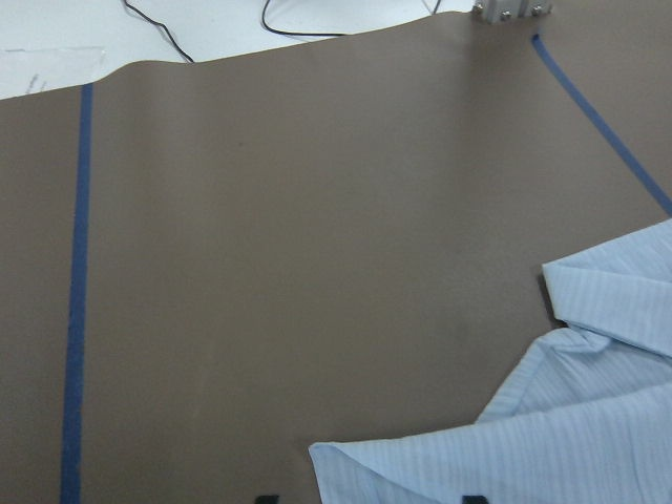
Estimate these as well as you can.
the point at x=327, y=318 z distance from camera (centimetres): 30
